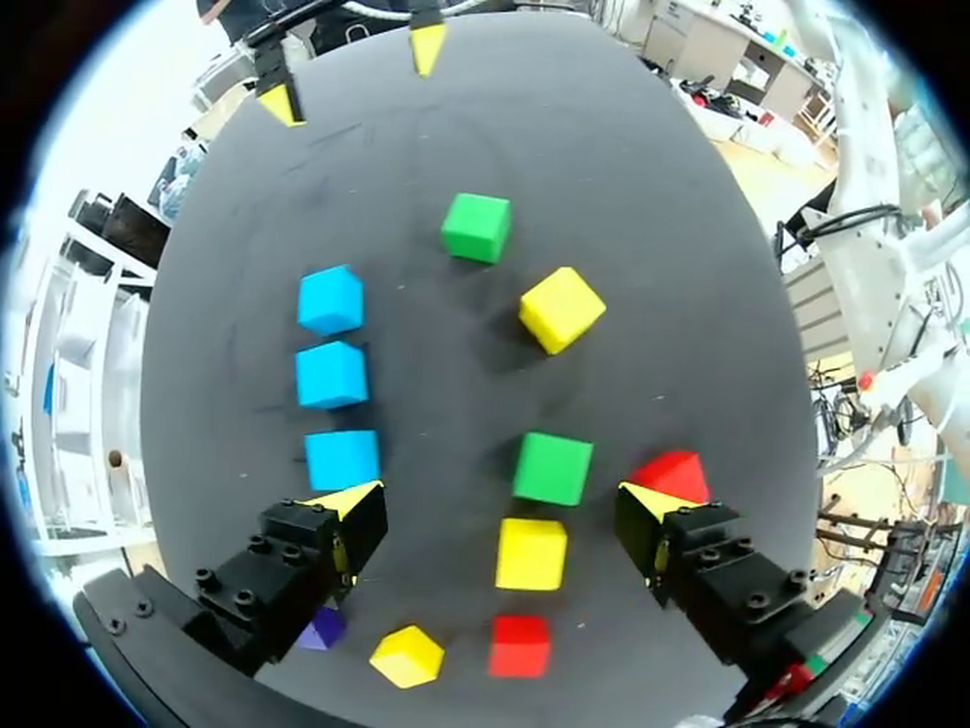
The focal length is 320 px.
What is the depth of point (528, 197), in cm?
20.0
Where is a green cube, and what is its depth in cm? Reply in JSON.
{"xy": [552, 466], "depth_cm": 14.1}
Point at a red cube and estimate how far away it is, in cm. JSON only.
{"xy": [672, 472], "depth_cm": 13.7}
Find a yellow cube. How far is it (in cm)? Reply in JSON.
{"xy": [531, 552], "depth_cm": 13.4}
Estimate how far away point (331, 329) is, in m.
0.179
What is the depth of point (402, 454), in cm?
17.3
